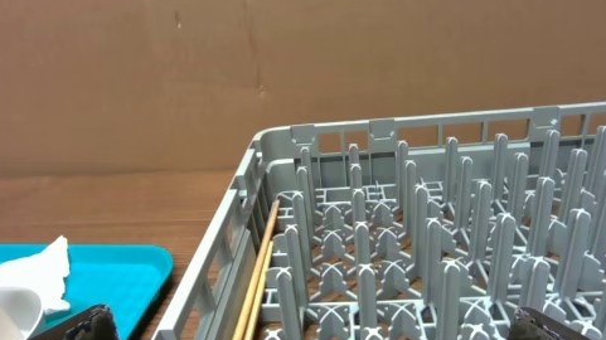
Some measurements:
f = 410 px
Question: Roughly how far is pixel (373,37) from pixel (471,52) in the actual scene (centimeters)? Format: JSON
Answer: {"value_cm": 13.2}

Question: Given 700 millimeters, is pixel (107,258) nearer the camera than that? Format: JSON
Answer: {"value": true}

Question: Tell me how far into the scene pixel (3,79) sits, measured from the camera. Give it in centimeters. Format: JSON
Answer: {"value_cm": 65.9}

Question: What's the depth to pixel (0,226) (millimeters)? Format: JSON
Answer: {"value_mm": 564}

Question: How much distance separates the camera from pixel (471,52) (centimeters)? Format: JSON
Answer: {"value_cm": 54.3}

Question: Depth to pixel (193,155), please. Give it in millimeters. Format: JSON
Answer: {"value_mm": 665}

